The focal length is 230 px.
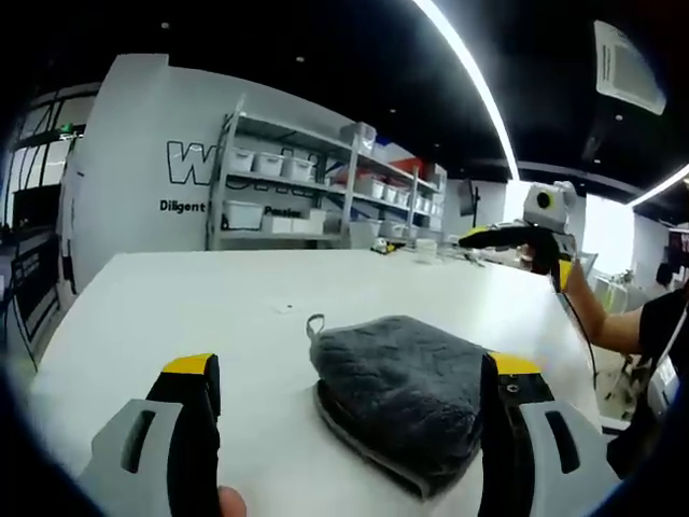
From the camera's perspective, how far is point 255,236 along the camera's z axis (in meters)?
2.04

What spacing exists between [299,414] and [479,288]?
2.677 ft

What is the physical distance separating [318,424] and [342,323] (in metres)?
0.23

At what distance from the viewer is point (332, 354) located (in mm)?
199

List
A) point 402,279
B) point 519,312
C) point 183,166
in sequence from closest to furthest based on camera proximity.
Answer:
point 519,312 → point 402,279 → point 183,166

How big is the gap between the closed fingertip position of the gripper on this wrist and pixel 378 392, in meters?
0.07

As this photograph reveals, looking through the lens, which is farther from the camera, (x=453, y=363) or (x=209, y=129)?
(x=209, y=129)

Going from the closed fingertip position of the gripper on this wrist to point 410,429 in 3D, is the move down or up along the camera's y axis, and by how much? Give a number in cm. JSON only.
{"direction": "down", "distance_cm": 6.0}

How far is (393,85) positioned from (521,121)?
2108 millimetres

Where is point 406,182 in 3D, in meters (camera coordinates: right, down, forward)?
(1.127, -1.493, 4.229)

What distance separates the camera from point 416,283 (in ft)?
2.47

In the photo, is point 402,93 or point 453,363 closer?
point 453,363

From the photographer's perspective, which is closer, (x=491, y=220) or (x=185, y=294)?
(x=185, y=294)

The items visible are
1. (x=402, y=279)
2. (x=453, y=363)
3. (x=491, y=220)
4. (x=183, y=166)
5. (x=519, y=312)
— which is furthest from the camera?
(x=491, y=220)

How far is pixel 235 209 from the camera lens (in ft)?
6.49

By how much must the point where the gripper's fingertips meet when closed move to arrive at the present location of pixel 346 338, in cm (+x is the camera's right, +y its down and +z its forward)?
(-0.1, 3.1, 9.8)

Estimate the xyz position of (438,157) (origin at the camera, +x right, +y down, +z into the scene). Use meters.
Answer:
(2.118, -2.380, 4.738)

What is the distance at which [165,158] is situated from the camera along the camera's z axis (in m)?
1.59

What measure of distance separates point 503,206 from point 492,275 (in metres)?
5.24

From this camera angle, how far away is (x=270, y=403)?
0.18 metres

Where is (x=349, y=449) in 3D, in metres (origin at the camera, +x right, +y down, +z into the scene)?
(0.000, 0.161, 0.142)

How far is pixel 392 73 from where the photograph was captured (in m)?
2.01

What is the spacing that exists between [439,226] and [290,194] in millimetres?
3816

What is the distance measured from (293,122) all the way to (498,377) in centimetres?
320.5

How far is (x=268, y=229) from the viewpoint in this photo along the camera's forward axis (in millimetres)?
2212

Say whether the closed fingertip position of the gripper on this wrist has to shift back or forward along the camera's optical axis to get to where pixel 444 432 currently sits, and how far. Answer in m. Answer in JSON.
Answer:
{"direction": "back", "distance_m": 0.027}

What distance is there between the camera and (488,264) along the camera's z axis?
1531 mm
